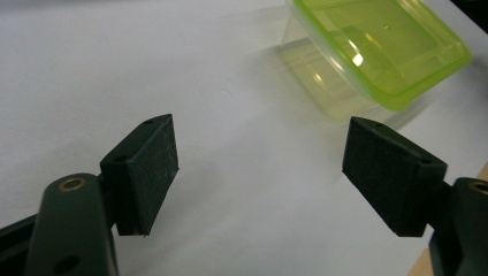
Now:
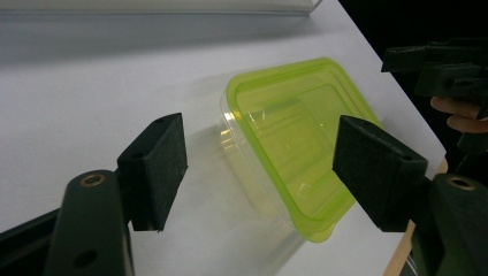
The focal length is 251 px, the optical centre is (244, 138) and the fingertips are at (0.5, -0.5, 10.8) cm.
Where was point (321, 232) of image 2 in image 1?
[402, 103]
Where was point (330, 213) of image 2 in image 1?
[412, 89]
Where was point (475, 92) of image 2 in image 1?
out of view
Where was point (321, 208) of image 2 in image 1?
[403, 88]
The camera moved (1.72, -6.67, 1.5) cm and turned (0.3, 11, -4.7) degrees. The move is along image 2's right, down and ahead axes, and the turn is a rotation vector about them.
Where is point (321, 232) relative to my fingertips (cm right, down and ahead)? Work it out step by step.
Same point in image 1: (402, 103)
Lens distortion: small
With the camera's turn undone = (402, 103) rotated by (-0.3, -11, 4.7) degrees = (343, 118)
Parallax in y = 118 − 232 = -114 px
Pixels from centre = 118 − 138 = -20 px
Depth = (focal length × move down − pixels from centre × move ahead) ÷ parallax = (251 × (-6.67) − (-20) × 1.5) ÷ (-114) = (-1674.17 − (-30)) ÷ (-114) = -1644.17 ÷ (-114) = 14.4 cm
Right of the camera = (x − centre x) × depth ÷ focal length = (321 − 244) × 14.4 ÷ 251 = 4.4 cm
Down from the camera = (y − centre y) × depth ÷ focal length = (232 − 138) × 14.4 ÷ 251 = 5.4 cm
From the fingertips = (right, down, depth) − fingertips = (4.4, 5.4, 14.4) − (0.5, -0.5, 10.8) = (3.9, 5.9, 3.6) cm
If I closed now, would that point be between the fingertips? no
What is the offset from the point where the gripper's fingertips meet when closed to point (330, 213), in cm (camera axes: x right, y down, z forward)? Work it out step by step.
Same point in image 1: (412, 89)
Lens distortion: small
With the camera's turn undone = (412, 89) rotated by (-0.3, -11, 4.7) degrees = (352, 106)
Parallax in y = 106 − 213 = -107 px
Pixels from centre = 106 − 138 = -32 px
Depth = (focal length × move down − pixels from centre × move ahead) ÷ parallax = (251 × (-6.67) − (-32) × 1.5) ÷ (-107) = (-1674.17 − (-48)) ÷ (-107) = -1626.17 ÷ (-107) = 15.2 cm
Right of the camera ≈ 5.3 cm
Down from the camera ≈ 4.6 cm
From the fingertips = (right, down, depth) − fingertips = (5.3, 4.6, 15.2) − (0.5, -0.5, 10.8) = (4.8, 5.1, 4.4) cm
If I closed now, would that point be between the fingertips? no
